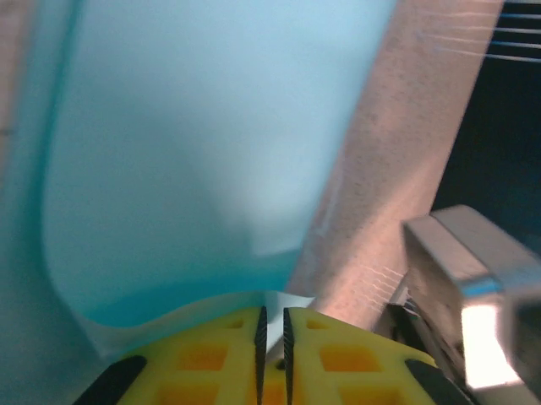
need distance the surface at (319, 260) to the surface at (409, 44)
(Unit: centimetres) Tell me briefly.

Straight line: 11.8 cm.

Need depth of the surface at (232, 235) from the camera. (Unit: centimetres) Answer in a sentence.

The depth is 8.4 cm.

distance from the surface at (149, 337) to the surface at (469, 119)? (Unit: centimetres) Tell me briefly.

Approximately 61.0 cm.

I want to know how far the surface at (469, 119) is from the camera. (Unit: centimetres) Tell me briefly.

Somewhere near 53.8 cm.

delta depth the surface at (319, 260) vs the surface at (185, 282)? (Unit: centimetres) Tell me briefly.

By about 8.7 cm.

